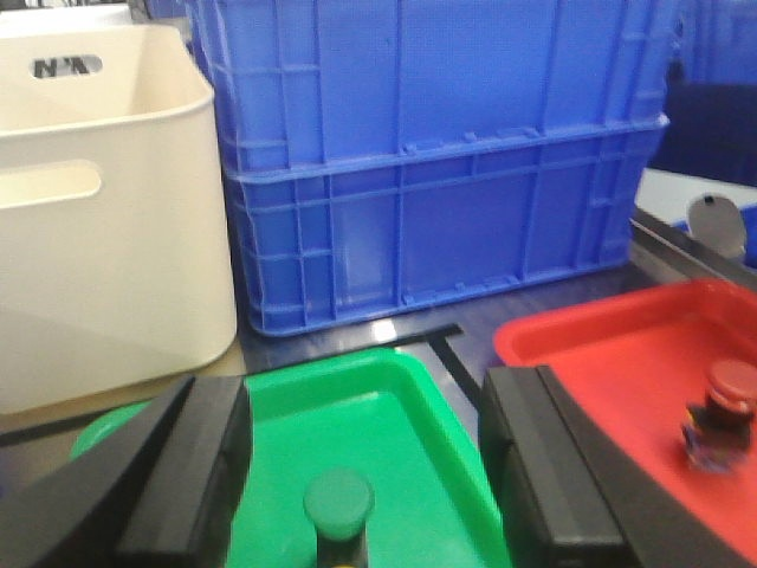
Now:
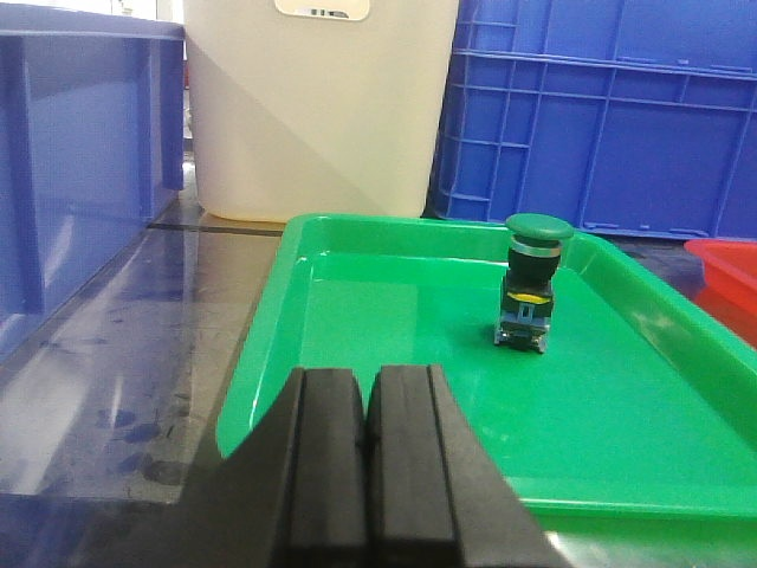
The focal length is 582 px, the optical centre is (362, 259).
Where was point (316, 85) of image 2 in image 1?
[63, 271]
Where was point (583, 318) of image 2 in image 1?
[406, 501]
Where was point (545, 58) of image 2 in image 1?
[327, 168]
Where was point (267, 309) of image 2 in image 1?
out of view
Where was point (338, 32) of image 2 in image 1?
[70, 211]
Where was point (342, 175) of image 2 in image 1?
[130, 343]
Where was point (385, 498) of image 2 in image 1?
on the gripper
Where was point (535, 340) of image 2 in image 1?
out of view
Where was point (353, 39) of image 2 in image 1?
[92, 216]
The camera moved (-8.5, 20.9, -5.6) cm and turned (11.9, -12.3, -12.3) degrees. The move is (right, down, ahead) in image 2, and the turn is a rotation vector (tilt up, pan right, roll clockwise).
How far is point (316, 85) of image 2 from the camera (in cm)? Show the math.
Same point in image 1: (63, 271)
Lens distortion: small
With the camera's turn undone = (63, 271) rotated by (-11.9, 12.3, 12.3) degrees = (195, 340)
Parallax in y = 340 − 85 = 255 px
Pixels from centre = 340 − 259 = 81 px
Depth = (focal length × move down − pixels from centre × move ahead) ÷ parallax = (582 × 20.9 − 81 × (-5.6)) ÷ 255 = (12163.8 − (-453.6)) ÷ 255 = 12617.4 ÷ 255 = 49.5 cm
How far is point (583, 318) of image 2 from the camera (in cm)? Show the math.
Same point in image 1: (406, 501)
Lens distortion: small
With the camera's turn undone = (406, 501) rotated by (-11.9, 12.3, 12.3) degrees = (472, 689)
Parallax in y = 689 − 318 = 371 px
Pixels from centre = 689 − 259 = 430 px
Depth = (focal length × move down − pixels from centre × move ahead) ÷ parallax = (582 × 20.9 − 430 × (-5.6)) ÷ 371 = (12163.8 − (-2408)) ÷ 371 = 14571.8 ÷ 371 = 39.3 cm
